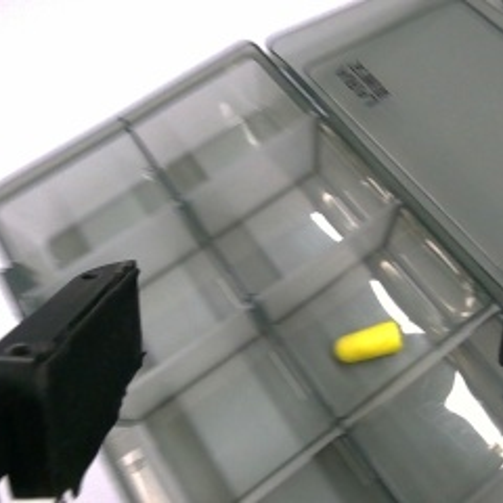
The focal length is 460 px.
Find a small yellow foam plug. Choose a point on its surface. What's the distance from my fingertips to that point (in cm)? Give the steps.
Where the fingertips would meet: pixel (312, 277), depth ~ 11.2 cm
Small yellow foam plug: pixel (369, 342), depth ~ 17.4 cm
Ahead = object depth - fingertip depth = 17.4 - 11.2 = 6.2 cm
Right of the fingertips ~ 2.7 cm
Down from the fingertips ~ 2.8 cm
Straight-line distance = sqrt(ahead**2 + right**2 + down**2) = sqrt(6.2**2 + 2.7**2 + 2.8**2) = 7.3 cm
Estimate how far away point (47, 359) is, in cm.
6.2
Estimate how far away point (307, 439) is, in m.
0.172
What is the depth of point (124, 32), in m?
0.260
